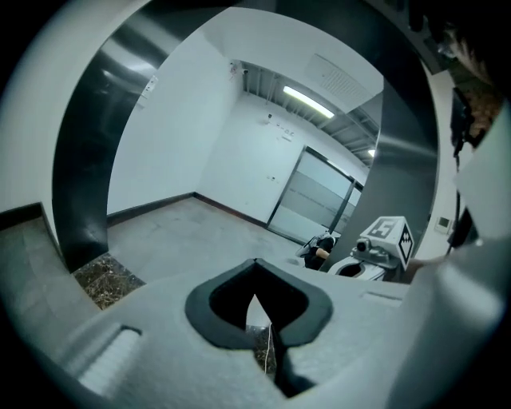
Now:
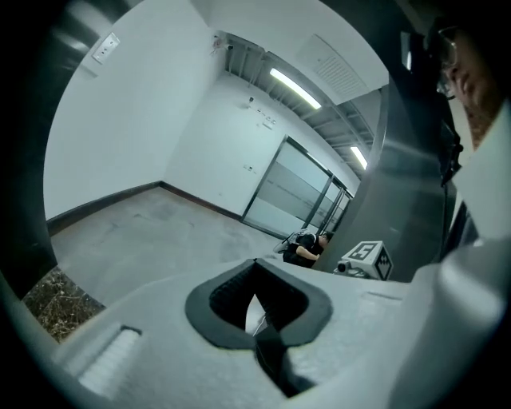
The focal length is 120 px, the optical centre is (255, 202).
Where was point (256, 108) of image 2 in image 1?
[275, 123]
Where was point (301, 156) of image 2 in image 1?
[321, 164]
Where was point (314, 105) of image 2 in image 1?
[328, 114]
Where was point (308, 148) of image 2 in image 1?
[328, 156]
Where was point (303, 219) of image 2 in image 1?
[326, 226]
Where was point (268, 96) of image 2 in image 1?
[285, 110]
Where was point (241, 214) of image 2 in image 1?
[266, 221]
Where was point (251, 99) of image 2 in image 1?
[269, 115]
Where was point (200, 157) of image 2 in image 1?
[227, 171]
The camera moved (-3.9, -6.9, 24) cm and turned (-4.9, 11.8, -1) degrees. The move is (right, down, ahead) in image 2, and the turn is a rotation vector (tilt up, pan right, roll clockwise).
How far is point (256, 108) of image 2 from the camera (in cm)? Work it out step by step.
Same point in image 1: (275, 123)
Lens distortion: too large to triangulate
Depth ≈ 262.2 cm
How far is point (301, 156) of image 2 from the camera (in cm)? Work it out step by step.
Same point in image 1: (321, 164)
Lens distortion: too large to triangulate
Depth ≈ 327.2 cm
